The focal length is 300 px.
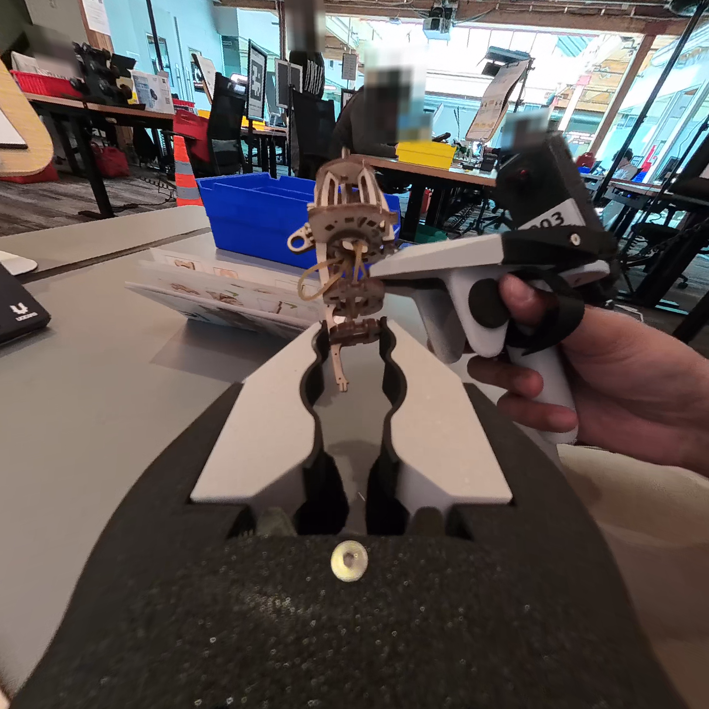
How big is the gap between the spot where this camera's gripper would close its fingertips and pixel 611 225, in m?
4.413

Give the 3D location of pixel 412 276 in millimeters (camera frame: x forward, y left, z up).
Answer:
(145, -28, 38)

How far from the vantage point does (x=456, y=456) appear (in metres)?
0.072

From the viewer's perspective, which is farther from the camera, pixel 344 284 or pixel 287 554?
pixel 344 284

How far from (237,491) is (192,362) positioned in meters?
0.242

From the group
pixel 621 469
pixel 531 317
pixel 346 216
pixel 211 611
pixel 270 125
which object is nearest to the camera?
pixel 211 611

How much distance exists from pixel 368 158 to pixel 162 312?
5.053 feet

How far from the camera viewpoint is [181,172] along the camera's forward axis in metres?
1.597

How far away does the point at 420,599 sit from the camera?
0.045 metres

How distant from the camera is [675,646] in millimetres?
150

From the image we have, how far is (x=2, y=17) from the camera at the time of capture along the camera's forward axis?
4038 mm

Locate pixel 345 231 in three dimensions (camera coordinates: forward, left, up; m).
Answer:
(0.129, 0.004, 0.053)

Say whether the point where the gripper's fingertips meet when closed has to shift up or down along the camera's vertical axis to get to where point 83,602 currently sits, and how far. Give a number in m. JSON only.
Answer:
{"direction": "down", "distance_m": 0.054}

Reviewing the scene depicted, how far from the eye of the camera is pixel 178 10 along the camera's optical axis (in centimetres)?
497.0

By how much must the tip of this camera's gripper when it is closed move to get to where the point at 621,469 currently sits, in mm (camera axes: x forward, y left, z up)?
(86, -214, -107)

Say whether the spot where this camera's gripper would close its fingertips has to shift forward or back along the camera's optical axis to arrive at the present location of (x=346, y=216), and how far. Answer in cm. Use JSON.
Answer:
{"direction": "back", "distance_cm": 2.7}

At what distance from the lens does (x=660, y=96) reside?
4.662 m

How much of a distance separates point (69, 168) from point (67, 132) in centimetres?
40.0

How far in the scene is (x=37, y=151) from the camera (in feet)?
1.086

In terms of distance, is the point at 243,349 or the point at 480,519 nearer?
the point at 480,519

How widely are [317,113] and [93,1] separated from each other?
454.0 cm

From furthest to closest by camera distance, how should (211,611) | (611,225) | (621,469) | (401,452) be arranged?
(611,225), (621,469), (401,452), (211,611)

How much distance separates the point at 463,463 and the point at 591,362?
0.137m

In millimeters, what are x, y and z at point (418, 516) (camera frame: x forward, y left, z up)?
(59, -13, -32)

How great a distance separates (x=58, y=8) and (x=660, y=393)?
732.5 centimetres

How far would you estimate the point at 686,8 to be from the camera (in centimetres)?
227.9

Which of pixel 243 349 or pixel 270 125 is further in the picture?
pixel 270 125
